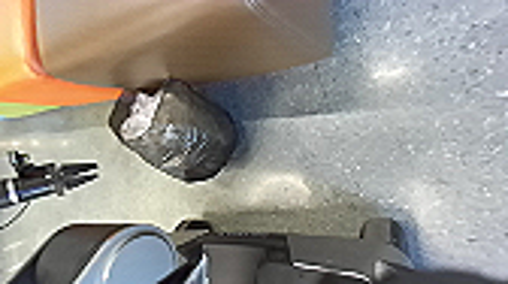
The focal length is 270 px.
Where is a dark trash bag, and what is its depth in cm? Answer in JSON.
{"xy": [182, 137], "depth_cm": 65.5}
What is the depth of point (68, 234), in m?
0.335
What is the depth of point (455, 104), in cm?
56.1
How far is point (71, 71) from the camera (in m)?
0.601
